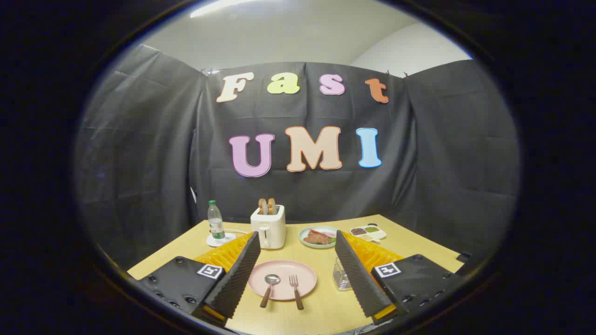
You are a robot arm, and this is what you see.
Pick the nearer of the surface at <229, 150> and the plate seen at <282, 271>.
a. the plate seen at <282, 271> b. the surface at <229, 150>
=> a.
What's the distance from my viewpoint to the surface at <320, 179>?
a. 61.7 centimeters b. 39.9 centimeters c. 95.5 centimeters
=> c.
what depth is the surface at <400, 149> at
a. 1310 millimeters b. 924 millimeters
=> b.
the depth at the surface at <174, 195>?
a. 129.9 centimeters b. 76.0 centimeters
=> b.
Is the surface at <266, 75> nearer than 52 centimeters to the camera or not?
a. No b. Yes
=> a.
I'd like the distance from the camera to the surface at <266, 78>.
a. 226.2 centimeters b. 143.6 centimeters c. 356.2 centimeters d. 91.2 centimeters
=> d.
